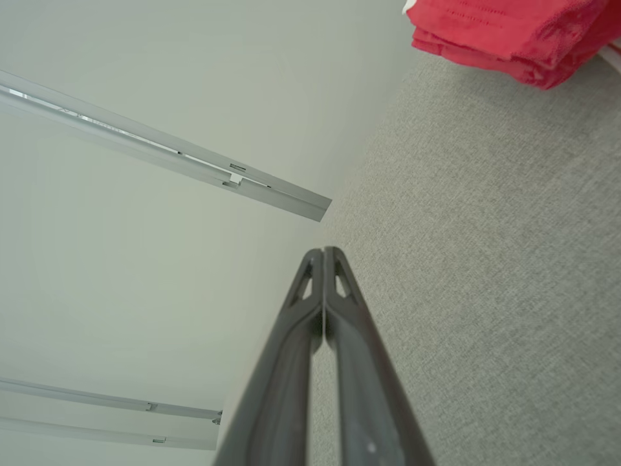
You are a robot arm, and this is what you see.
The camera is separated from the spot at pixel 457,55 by 18.6 centimeters.
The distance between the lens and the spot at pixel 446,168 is 22.9 centimeters.
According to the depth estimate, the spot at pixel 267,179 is 75.1 centimeters from the camera.
